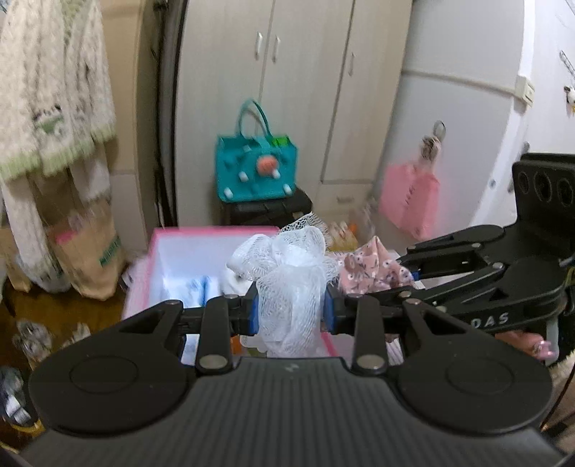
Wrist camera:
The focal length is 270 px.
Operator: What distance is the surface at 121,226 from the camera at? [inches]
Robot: 44.3 inches.
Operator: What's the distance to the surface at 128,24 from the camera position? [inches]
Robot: 26.5 inches.
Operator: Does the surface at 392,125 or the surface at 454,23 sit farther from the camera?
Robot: The surface at 392,125.
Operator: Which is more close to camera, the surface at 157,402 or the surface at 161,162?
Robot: The surface at 157,402.
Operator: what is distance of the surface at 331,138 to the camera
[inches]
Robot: 46.2 inches.
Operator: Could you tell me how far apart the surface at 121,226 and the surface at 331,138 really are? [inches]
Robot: 42.7 inches.
